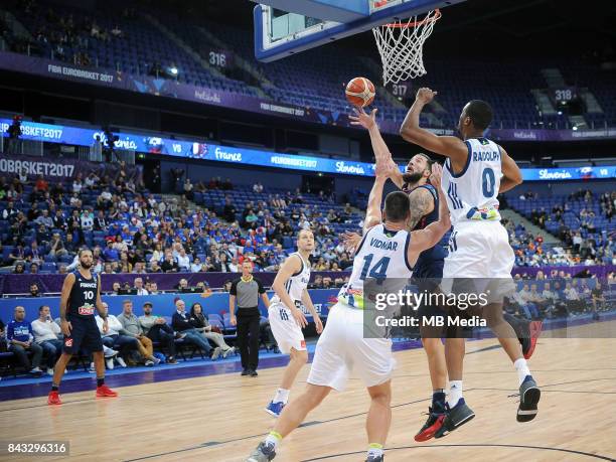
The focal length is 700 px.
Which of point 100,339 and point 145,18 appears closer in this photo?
point 100,339

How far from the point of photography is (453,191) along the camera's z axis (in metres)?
5.02

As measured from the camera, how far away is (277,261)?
2075 centimetres

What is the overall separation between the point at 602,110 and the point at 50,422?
131 feet

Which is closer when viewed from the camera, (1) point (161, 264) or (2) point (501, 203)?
(1) point (161, 264)

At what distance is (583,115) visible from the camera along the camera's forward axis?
4119cm

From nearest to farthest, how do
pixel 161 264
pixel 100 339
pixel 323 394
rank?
pixel 323 394 → pixel 100 339 → pixel 161 264

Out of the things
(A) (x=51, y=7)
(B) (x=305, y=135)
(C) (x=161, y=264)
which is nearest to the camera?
(C) (x=161, y=264)

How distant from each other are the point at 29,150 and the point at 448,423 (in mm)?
21731

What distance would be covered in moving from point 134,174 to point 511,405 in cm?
1771

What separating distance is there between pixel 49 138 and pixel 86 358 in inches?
513

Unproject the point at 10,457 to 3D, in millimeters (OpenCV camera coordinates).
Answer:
(-2521, 1920, 5898)

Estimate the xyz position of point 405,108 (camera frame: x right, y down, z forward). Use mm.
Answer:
(5169, -6534, 37031)

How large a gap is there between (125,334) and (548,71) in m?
37.4

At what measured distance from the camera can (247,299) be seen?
12.0 m

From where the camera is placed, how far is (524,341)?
579 centimetres

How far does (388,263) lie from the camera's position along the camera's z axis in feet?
15.4

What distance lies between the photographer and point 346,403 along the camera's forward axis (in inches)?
338

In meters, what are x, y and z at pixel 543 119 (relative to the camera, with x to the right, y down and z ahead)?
(13.73, -6.53, 40.66)

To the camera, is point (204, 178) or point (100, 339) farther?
point (204, 178)

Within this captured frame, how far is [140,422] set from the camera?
7.59 m

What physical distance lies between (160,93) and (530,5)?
20298mm

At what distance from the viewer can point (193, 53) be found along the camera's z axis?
102 feet
